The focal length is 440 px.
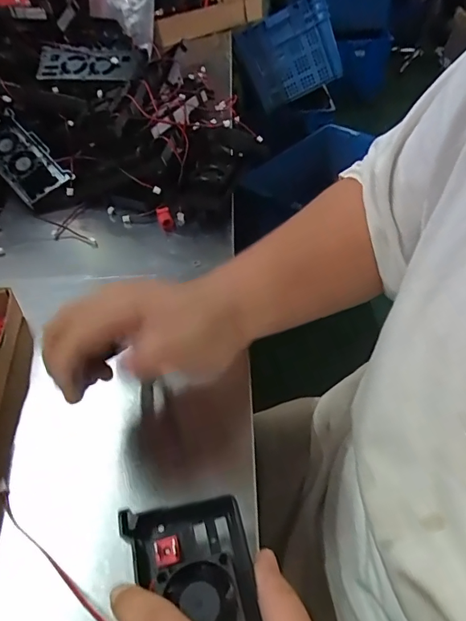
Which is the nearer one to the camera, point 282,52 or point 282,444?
point 282,444

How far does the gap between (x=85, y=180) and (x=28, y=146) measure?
3.75 inches

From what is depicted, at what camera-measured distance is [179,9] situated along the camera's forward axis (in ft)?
3.61

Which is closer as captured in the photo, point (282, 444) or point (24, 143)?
point (282, 444)

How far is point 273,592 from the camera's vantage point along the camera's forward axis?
217mm

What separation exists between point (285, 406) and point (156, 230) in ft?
0.85

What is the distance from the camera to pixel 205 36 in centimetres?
106.4

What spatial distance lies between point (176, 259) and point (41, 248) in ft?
0.54

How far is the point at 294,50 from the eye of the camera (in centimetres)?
178.6

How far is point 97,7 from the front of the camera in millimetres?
909

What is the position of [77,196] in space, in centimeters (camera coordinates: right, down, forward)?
(-19.8, -14.6, 56.5)

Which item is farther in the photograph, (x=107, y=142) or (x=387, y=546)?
(x=107, y=142)

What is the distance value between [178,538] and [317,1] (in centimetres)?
200.1

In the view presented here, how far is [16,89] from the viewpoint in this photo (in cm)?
60.5

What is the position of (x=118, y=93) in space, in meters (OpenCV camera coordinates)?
(-0.153, -0.289, 0.592)

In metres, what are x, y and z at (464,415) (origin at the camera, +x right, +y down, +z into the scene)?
(0.126, 0.057, 0.241)

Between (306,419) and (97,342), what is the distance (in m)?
0.32

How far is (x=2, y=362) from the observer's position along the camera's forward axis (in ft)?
1.13

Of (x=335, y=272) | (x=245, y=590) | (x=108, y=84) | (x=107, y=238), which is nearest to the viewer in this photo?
(x=245, y=590)

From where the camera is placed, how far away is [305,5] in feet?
5.44

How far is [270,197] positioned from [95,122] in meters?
0.99

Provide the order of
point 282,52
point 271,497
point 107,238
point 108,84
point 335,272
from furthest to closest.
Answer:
point 282,52
point 108,84
point 107,238
point 271,497
point 335,272

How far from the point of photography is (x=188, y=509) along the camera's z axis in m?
0.26
